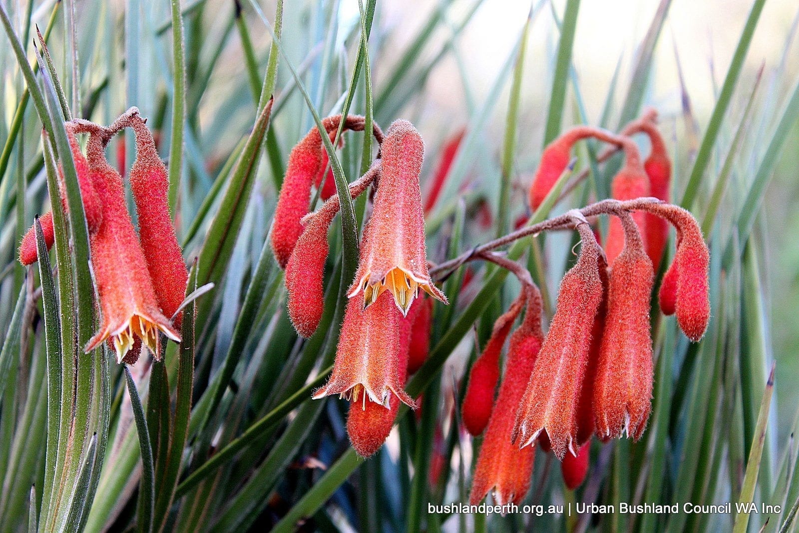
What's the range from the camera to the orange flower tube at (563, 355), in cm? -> I'd say 16.9 cm.
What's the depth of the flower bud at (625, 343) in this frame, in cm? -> Looks like 17.2 cm.
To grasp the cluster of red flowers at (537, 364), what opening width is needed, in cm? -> 7.6 cm or so.
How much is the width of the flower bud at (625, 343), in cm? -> Something like 0.9 cm.
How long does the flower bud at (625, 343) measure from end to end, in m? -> Roughly 0.038 m.
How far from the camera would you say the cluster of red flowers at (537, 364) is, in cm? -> Looks like 17.2 cm.
